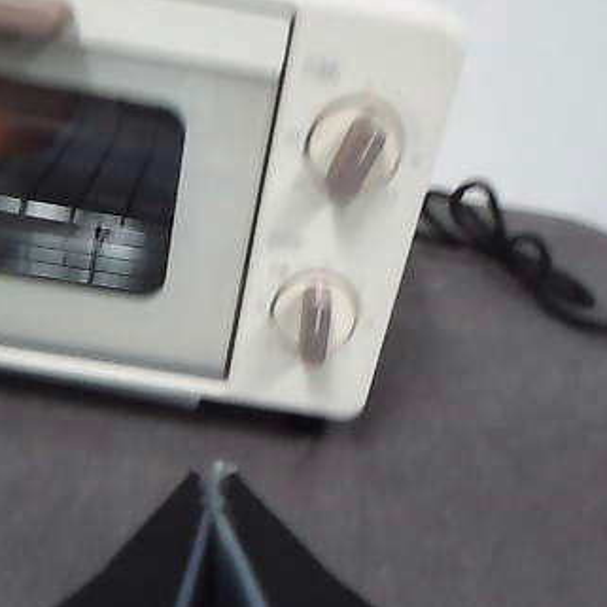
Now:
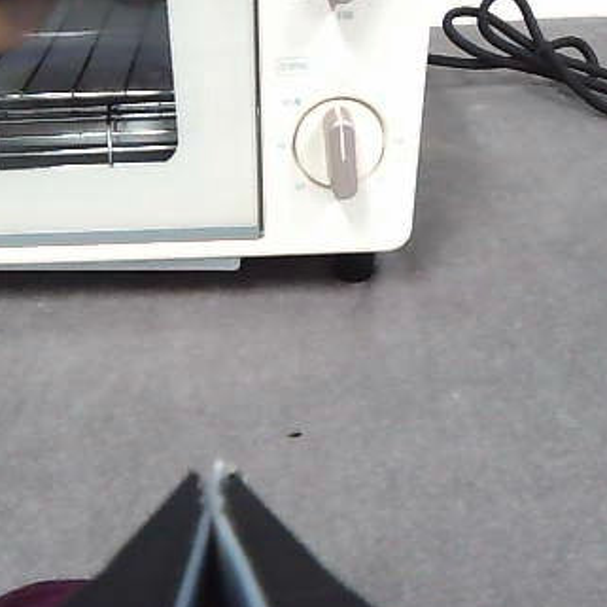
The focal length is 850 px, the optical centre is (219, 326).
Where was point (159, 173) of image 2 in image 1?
[137, 304]
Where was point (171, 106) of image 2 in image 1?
[162, 249]
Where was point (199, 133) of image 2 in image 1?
[185, 278]
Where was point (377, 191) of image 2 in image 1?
[341, 364]
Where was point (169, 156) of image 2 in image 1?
[150, 291]
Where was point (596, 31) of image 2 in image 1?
[553, 228]
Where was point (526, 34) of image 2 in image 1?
[491, 225]
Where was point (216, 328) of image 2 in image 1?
[163, 459]
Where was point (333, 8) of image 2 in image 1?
[332, 201]
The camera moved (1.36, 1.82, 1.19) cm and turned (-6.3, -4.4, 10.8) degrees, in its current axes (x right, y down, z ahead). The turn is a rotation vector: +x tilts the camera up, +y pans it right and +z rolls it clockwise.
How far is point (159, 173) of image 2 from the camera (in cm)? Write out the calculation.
Match in image 1: (137, 304)
Lens distortion: small
Without the rotation = (137, 304) rotated by (6.3, 4.4, -10.8) degrees = (190, 220)
Disparity in y = 220 - 173 = 47 px
Pixels from centre = 220 - 326 = -106 px
Depth = (focal length * move down - pixels from centre * move ahead) / disparity = (850 * 1.82 - (-106) * 1.19) / 47 = (1547 - (-126.14)) / 47 = 1673.14 / 47 = 35.6 cm
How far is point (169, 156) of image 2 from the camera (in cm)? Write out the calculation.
Match in image 1: (150, 291)
Lens distortion: small
Without the rotation = (150, 291) rotated by (6.3, 4.4, -10.8) degrees = (201, 205)
Disparity in y = 205 - 156 = 49 px
Pixels from centre = 205 - 326 = -121 px
Depth = (focal length * move down - pixels from centre * move ahead) / disparity = (850 * 1.82 - (-121) * 1.19) / 49 = (1547 - (-143.99)) / 49 = 1690.99 / 49 = 34.5 cm
